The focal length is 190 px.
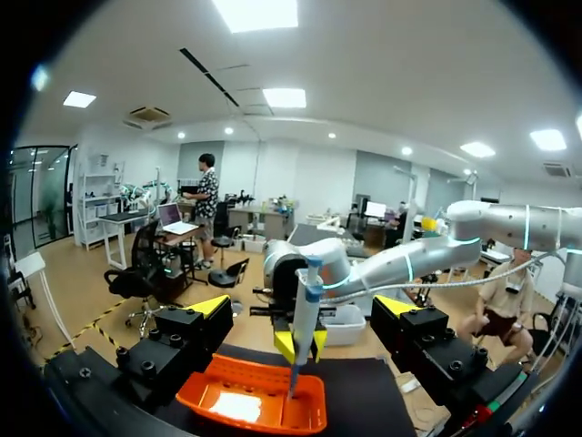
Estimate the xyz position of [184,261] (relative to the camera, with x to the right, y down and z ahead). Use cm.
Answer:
(-153.3, 45.2, 219.4)

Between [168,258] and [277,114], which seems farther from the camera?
[277,114]

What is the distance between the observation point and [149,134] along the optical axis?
3205 millimetres

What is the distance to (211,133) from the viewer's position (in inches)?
156.33

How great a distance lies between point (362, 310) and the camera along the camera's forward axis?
71.55 inches

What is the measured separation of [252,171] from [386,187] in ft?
11.99

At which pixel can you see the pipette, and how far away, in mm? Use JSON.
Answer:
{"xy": [304, 314], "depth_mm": 195}

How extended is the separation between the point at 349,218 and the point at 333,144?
2.09 metres

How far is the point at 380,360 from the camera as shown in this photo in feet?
1.50

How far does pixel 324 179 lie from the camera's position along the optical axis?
4847mm

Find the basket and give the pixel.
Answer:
(218, 411)

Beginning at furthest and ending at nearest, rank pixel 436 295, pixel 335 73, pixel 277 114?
pixel 277 114 > pixel 436 295 > pixel 335 73

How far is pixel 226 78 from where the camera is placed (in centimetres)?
177.7

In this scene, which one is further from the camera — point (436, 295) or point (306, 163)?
point (306, 163)

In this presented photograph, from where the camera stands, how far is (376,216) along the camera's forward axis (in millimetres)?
4762

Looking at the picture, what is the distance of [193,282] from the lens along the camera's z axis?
2.12 meters

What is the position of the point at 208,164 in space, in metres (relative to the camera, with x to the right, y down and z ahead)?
(-1.251, -0.864, 2.330)

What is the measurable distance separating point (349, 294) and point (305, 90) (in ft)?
8.76

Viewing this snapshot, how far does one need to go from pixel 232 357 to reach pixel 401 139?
4072mm
